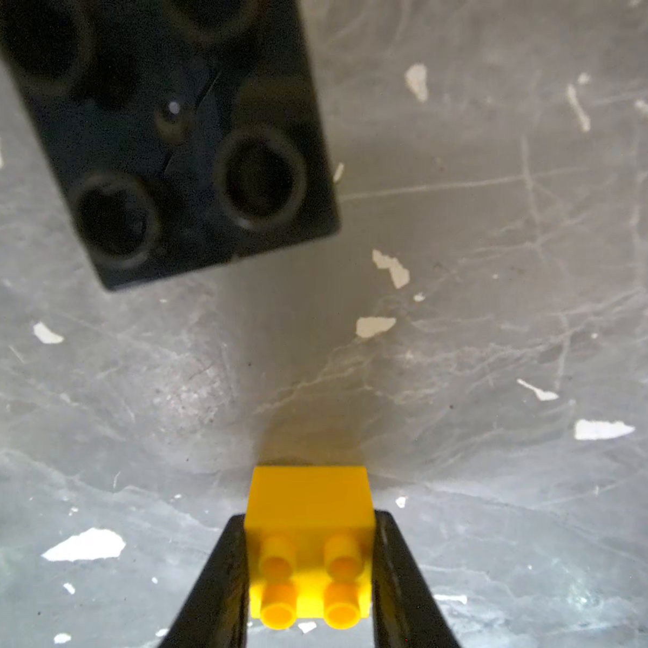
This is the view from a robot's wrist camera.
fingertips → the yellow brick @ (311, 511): 12 mm
